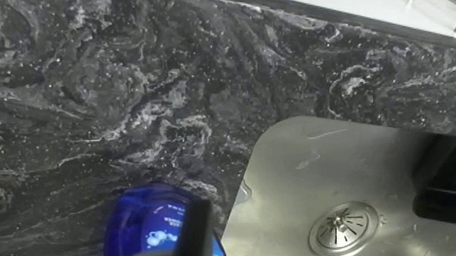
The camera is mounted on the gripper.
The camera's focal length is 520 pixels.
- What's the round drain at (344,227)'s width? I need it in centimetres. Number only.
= 11.3
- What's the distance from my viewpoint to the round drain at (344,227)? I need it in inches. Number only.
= 31.7
